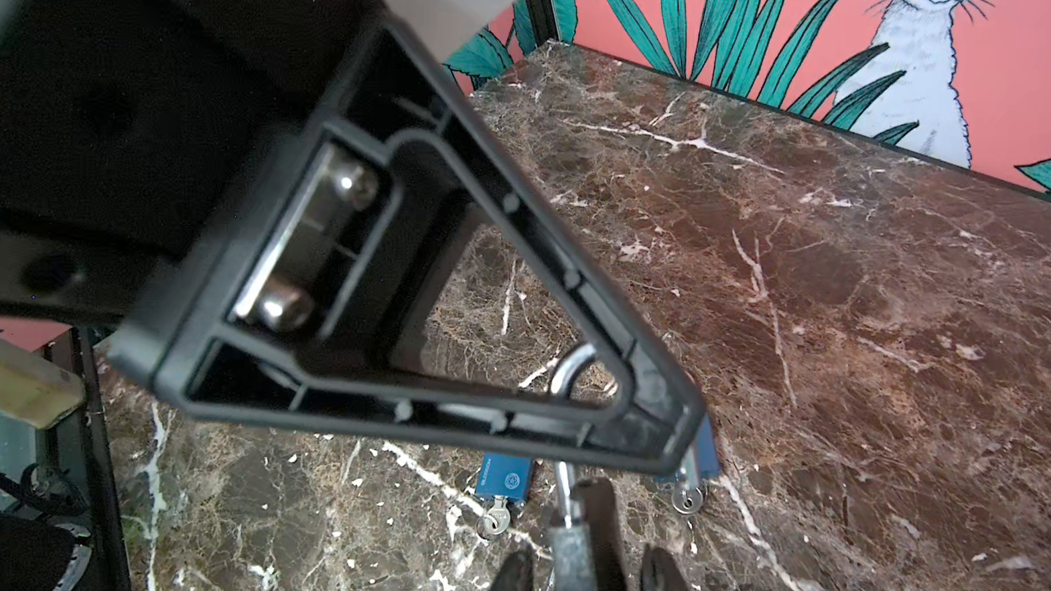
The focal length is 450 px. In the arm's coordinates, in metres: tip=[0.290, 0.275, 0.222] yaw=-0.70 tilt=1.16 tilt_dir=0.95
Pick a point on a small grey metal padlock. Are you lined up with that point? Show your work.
Small grey metal padlock: pixel (570, 552)
Going straight down, the gripper lands at: (577, 572)
Offset right in the picture ≈ 0.001 m
Offset up in the picture ≈ 0.001 m
Picture right, in the arm's axes = (cos(yaw), sin(yaw)) = (cos(-0.70), sin(-0.70)) = (0.765, -0.644)
Picture up, in the arm's axes = (-sin(yaw), cos(yaw)) = (0.644, 0.765)
Move = offset right × picture right + offset up × picture up = 0.001 × (0.765, -0.644) + 0.001 × (0.644, 0.765) = (0.001, 0.000) m
Target = tip + move = (0.290, 0.275) + (0.001, 0.000) = (0.291, 0.275) m
Distance to move = √(0.001² + 0.000²) = 0.001 m
Lined up (within 0.02 m)? 0.001 < 0.02, so yes
